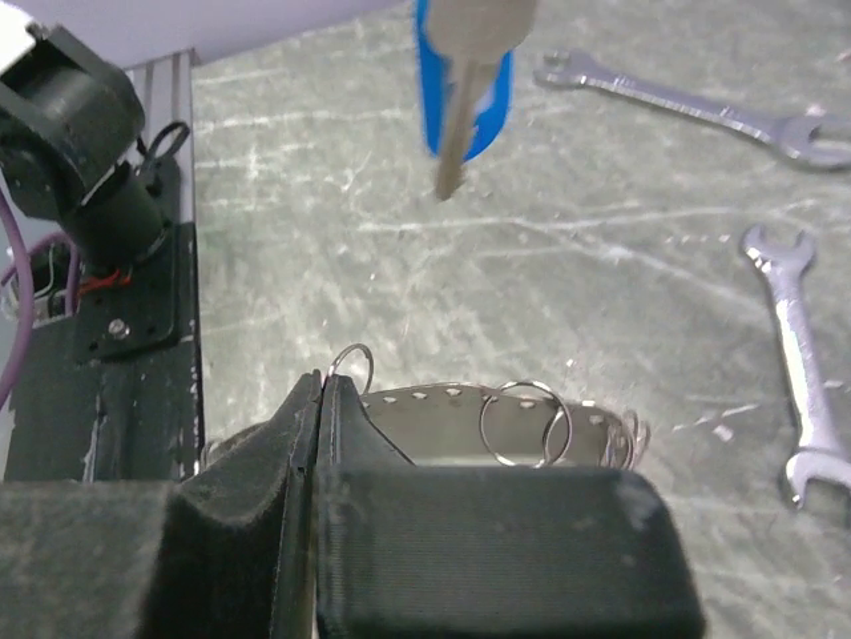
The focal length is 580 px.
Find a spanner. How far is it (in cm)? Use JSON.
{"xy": [569, 69], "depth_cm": 45.9}
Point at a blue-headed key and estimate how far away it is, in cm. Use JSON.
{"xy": [467, 29], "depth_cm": 10.8}
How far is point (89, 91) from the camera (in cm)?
32.2
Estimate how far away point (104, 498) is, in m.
0.033
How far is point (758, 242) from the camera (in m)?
0.325
